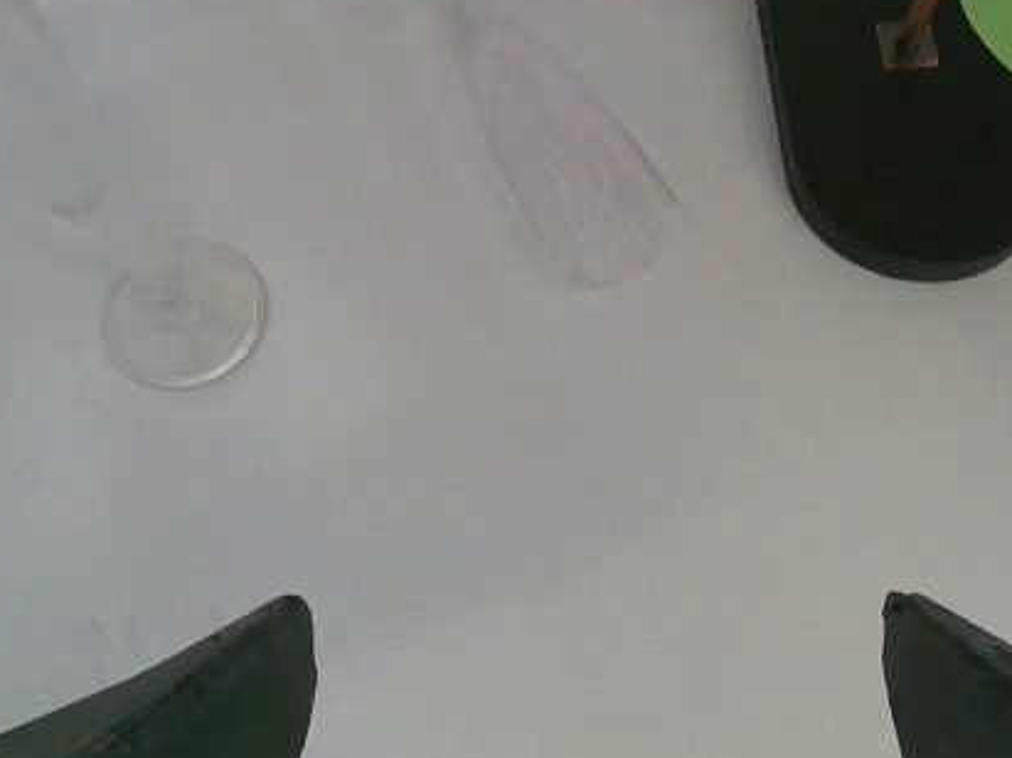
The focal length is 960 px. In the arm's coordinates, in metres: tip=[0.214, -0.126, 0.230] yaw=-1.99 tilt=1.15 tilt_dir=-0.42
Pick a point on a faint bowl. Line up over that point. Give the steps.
Faint bowl: at (555, 151)
Going straight down, the gripper lands at: (604, 708)
Error right in the picture: about -0.021 m
Error up in the picture: about 0.246 m
Picture right, in the arm's axes = (cos(yaw), sin(yaw)) = (cos(-1.99), sin(-1.99)) = (-0.407, -0.913)
Picture up, in the arm's axes = (-sin(yaw), cos(yaw)) = (0.913, -0.407)
Move = error right * picture right + error up * picture up = -0.021 * (-0.407, -0.913) + 0.246 * (0.913, -0.407) = (0.233, -0.081) m
Goal = tip + move = (0.214, -0.126) + (0.233, -0.081) = (0.447, -0.207) m
Distance to move = sqrt(0.233^2 + (-0.081)^2) = 0.247 m
Lined up already (within 0.02 m)? 0.247 >= 0.02, so no
